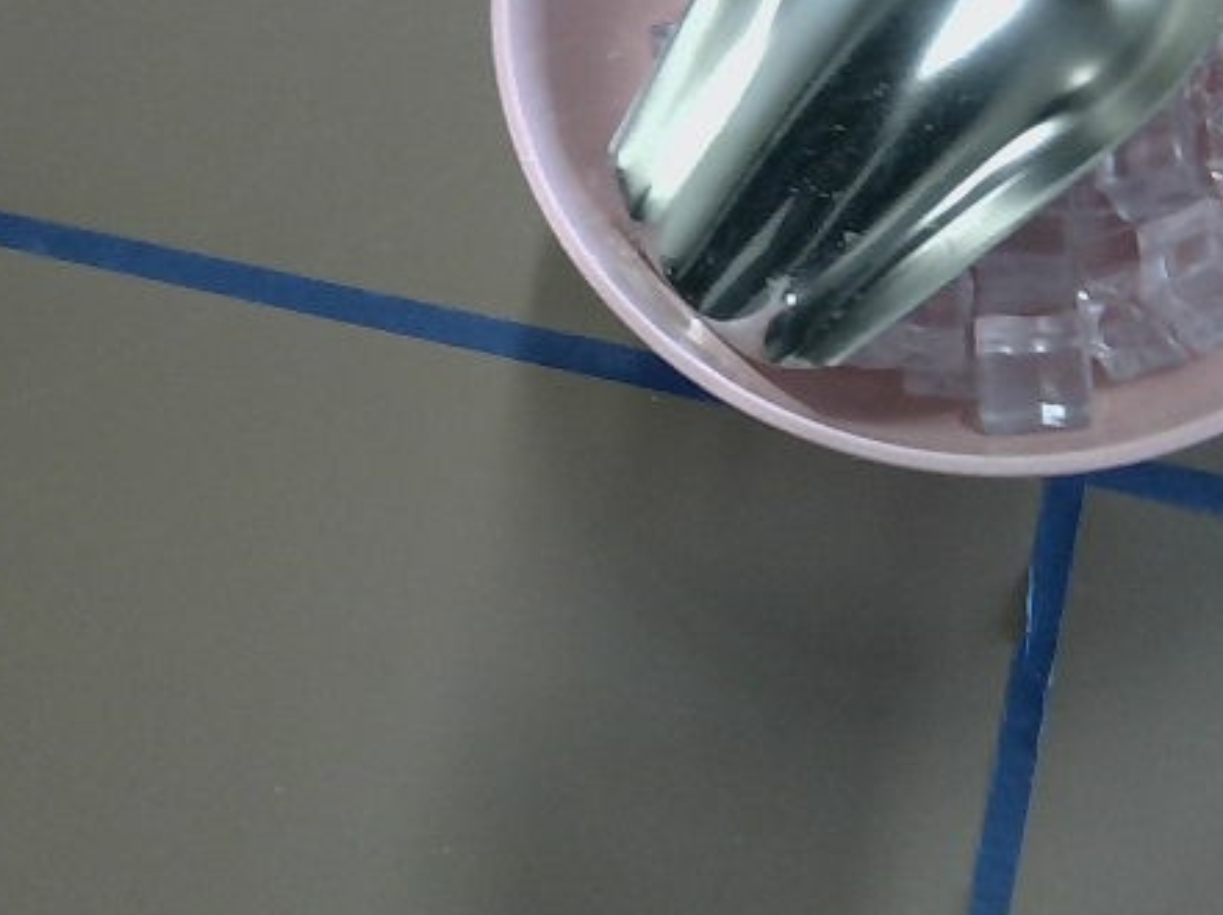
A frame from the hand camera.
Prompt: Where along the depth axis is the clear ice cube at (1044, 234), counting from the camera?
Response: 292 millimetres

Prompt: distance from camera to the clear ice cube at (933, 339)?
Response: 289 millimetres

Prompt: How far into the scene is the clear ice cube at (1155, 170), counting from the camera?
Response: 294 millimetres

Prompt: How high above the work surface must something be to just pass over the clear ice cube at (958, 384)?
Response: 48 millimetres

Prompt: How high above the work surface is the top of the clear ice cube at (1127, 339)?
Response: 50 millimetres

